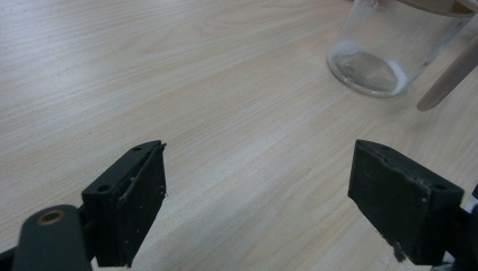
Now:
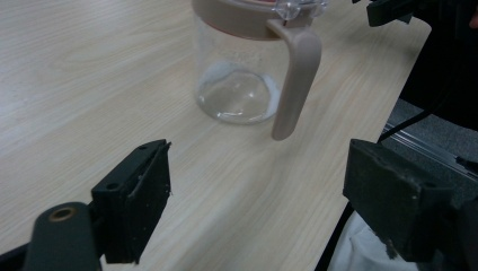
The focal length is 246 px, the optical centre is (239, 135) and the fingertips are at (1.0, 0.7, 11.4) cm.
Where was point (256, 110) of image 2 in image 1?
[387, 85]
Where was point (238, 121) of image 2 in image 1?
[368, 93]
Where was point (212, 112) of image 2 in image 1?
[346, 81]
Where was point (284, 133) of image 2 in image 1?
[428, 105]
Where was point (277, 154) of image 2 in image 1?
[408, 126]
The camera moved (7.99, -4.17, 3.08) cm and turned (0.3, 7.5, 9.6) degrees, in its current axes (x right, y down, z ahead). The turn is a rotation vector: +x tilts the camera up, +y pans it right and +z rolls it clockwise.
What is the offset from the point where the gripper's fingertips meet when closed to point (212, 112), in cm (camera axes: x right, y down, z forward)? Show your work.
Match in image 1: (346, 81)
Lens distortion: small
Without the rotation = (346, 81) rotated by (-0.3, -7.5, -9.6) degrees = (300, 71)
Parallax in x = 300 - 212 = 88 px
Pixels from centre = 300 - 239 = 61 px
Depth = (focal length * move right - pixels from centre * move ahead) / parallax = (246 * 7.99 - 61 * 3.08) / 88 = (1965.54 - 187.88) / 88 = 1777.66 / 88 = 20.2 cm
Right of the camera = (x - centre x) * depth / focal length = (212 - 239) * 20.2 / 246 = -2.2 cm
Down from the camera = (y - centre y) * depth / focal length = (112 - 135) * 20.2 / 246 = -1.9 cm
Offset = (right, down, depth) - fingertips = (-2.2, -1.9, 20.2) - (1.0, 0.7, 11.4) = (-3.2, -2.6, 8.8) cm
Between the fingers? no
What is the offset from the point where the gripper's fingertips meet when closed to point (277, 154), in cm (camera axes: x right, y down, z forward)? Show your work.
Match in image 1: (408, 126)
Lens distortion: small
Without the rotation = (408, 126) rotated by (-0.3, -7.5, -9.6) degrees = (361, 105)
Parallax in x = 361 - 277 = 84 px
Pixels from centre = 361 - 239 = 122 px
Depth = (focal length * move right - pixels from centre * move ahead) / parallax = (246 * 7.99 - 122 * 3.08) / 84 = (1965.54 - 375.76) / 84 = 1589.78 / 84 = 18.9 cm
Right of the camera = (x - centre x) * depth / focal length = (277 - 239) * 18.9 / 246 = 2.9 cm
Down from the camera = (y - centre y) * depth / focal length = (154 - 135) * 18.9 / 246 = 1.5 cm
Offset = (right, down, depth) - fingertips = (2.9, 1.5, 18.9) - (1.0, 0.7, 11.4) = (1.9, 0.8, 7.5) cm
Between the fingers? no
